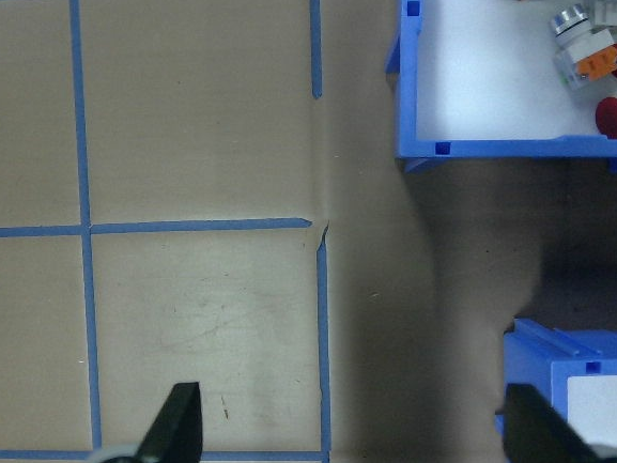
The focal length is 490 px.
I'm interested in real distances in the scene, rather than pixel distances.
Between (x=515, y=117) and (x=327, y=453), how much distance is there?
1.225 ft

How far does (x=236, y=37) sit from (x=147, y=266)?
245mm

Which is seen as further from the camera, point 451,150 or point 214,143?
point 214,143

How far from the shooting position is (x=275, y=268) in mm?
494

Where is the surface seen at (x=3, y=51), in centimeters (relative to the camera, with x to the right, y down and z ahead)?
(-31.1, -18.3, 50.1)

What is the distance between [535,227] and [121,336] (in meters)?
0.426

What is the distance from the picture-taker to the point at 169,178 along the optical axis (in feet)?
1.630

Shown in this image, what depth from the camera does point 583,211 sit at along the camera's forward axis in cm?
47.4

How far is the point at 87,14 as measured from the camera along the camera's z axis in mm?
495

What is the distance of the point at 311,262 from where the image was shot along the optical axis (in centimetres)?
49.1

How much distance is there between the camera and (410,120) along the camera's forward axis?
34.5 centimetres

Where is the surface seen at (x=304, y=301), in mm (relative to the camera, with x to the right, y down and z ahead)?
(-4, 70, 494)

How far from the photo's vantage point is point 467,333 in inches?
19.10

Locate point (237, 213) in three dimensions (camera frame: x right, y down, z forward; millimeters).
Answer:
(-71, -18, 494)

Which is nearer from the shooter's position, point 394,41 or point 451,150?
point 451,150

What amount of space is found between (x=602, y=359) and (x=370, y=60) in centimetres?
32.2

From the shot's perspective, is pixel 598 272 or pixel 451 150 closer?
pixel 451 150

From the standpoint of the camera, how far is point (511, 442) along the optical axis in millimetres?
135

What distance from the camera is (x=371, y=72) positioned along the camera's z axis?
1.575ft

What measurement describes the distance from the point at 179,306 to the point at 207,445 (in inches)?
5.78

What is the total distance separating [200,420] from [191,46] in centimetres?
42.9
